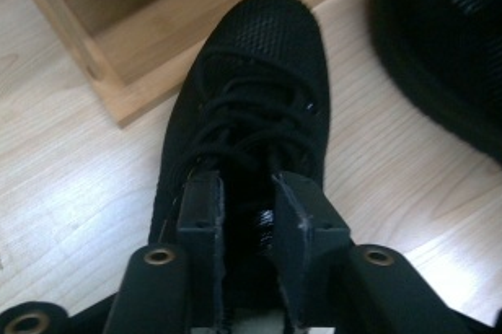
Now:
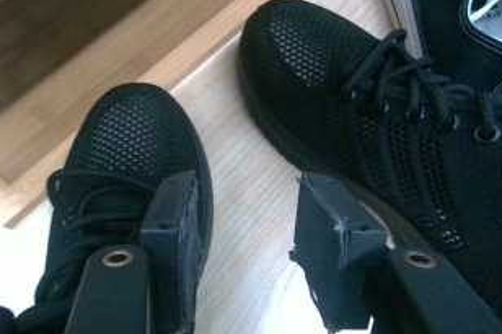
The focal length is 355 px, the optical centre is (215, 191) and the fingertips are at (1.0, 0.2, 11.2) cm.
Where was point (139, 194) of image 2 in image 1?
[283, 86]
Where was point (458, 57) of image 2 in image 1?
out of view
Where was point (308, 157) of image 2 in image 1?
[442, 97]
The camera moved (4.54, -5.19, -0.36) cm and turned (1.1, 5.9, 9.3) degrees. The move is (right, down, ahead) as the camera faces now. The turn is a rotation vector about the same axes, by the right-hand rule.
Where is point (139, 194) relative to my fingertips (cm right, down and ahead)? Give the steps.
Match in image 1: (283, 86)
Lens distortion: small
Corrected for the turn = (283, 86) rotated by (-1.1, -5.9, -9.3) degrees = (229, 88)
Disparity in y = 88 - 194 = -106 px
Pixels from centre = 88 - 191 = -103 px
Depth = (focal length * move down - pixels from centre * move ahead) / disparity = (355 * (-5.19) - (-103) * (-0.36)) / (-106) = (-1842.45 - 37.08) / (-106) = -1879.53 / (-106) = 17.7 cm
Right of the camera = (x - centre x) * depth / focal length = (139 - 215) * 17.7 / 355 = -3.8 cm
Down from the camera = (y - centre y) * depth / focal length = (194 - 191) * 17.7 / 355 = 0.1 cm
From the fingertips = (right, down, depth) - fingertips = (-3.8, 0.1, 17.7) - (1.0, 0.2, 11.2) = (-4.8, -0.1, 6.5) cm
Between the fingers? no
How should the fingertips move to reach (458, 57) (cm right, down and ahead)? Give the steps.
Match in image 1: out of view, so can't triangulate
Estimated depth ≈ 22.9 cm
Right of the camera ≈ 15.9 cm
Down from the camera ≈ -8.7 cm
From the fingertips = (right, down, depth) - fingertips = (15.9, -8.7, 22.9) - (1.0, 0.2, 11.2) = (14.9, -8.9, 11.7) cm
Between the fingers? no
